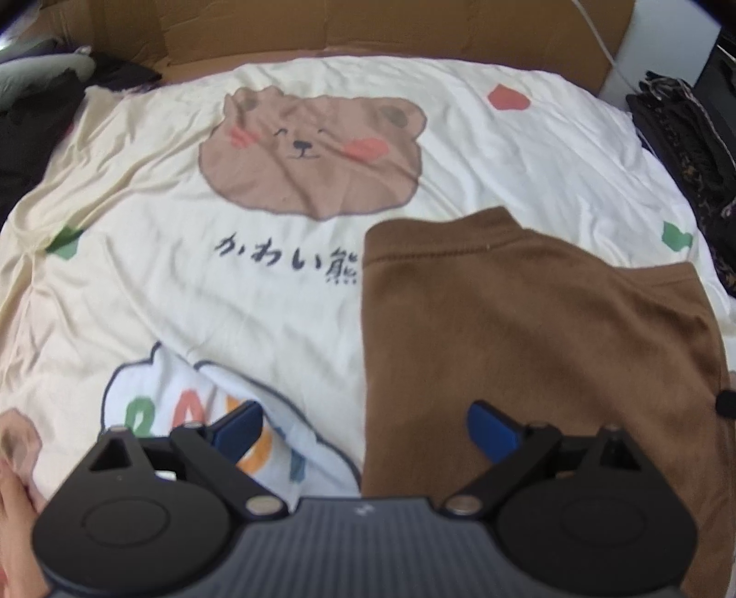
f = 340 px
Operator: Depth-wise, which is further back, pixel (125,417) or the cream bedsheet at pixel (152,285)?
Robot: cream bedsheet at pixel (152,285)
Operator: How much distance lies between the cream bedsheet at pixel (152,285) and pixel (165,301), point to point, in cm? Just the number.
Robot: 1.9
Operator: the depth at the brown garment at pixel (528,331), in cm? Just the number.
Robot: 15.8
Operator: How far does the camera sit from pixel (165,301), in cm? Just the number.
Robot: 18.9
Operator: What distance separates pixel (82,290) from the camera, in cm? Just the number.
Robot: 19.0
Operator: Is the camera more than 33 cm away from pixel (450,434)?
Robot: No.
